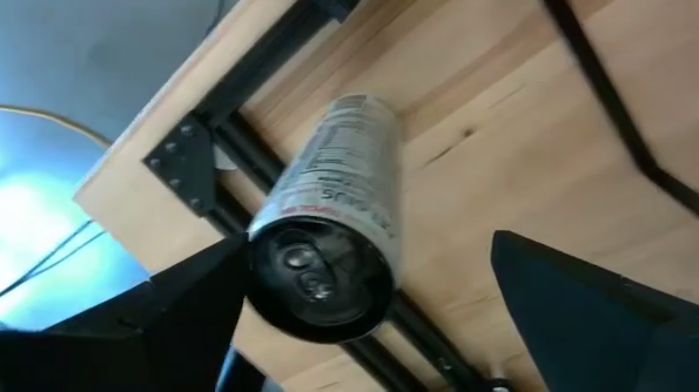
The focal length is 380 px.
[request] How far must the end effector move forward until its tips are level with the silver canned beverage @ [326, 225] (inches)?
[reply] The silver canned beverage @ [326, 225]: 0.2 inches.
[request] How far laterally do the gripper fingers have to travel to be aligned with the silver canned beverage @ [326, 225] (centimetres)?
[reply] 1.4 centimetres left, more or less.
